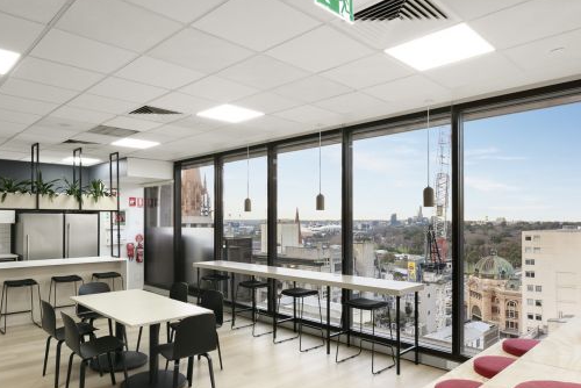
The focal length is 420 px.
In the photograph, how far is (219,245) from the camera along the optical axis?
7.69 meters

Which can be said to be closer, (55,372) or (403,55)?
(403,55)

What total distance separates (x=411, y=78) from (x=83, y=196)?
5.36 meters

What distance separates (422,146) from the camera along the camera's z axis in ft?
16.8

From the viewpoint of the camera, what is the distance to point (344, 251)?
571 cm

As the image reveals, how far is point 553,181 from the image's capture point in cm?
418

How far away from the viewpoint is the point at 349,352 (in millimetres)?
5172

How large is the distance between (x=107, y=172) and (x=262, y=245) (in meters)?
4.24

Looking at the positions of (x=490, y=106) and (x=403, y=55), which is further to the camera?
(x=490, y=106)

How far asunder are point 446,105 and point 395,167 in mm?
950

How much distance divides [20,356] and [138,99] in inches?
133

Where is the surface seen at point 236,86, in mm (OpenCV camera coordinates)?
(-524, -1019, 4049)

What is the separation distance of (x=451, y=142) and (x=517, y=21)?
2.04 meters

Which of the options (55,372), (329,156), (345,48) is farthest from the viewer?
(329,156)

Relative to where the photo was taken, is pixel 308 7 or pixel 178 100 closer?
pixel 308 7

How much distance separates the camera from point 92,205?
6.70m

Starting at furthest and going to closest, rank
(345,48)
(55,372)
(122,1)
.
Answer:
(55,372) → (345,48) → (122,1)

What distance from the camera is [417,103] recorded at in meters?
4.73

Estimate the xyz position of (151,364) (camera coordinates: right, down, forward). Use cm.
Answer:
(-131, 160, 378)

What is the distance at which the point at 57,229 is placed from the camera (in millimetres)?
8084

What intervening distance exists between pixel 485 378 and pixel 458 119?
3152 millimetres

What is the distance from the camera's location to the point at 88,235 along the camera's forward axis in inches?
333

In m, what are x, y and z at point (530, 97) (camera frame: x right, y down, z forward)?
(2.34, -0.94, 4.27)
